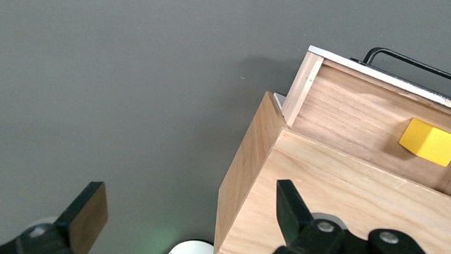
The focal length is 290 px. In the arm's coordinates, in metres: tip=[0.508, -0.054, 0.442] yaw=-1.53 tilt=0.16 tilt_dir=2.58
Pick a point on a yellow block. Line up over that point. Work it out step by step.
Yellow block: pixel (428, 142)
Going straight down, the gripper lands at: (226, 70)
Offset right in the image ≈ 0.304 m
Offset up in the image ≈ -0.081 m
Image right, in the arm's axes = (cos(yaw), sin(yaw)) = (cos(-1.53), sin(-1.53)) = (0.041, -0.999)
Image up, in the arm's axes = (-sin(yaw), cos(yaw)) = (0.999, 0.041)
Move = offset right * image right + offset up * image up = 0.304 * (0.041, -0.999) + (-0.081) * (0.999, 0.041) = (-0.068, -0.307) m
New position = tip + move = (0.508, -0.054) + (-0.068, -0.307) = (0.440, -0.361) m
Length of the move = sqrt((-0.068)^2 + (-0.307)^2) = 0.314 m
Lined up before moving (within 0.02 m)? 0.314 >= 0.02, so no
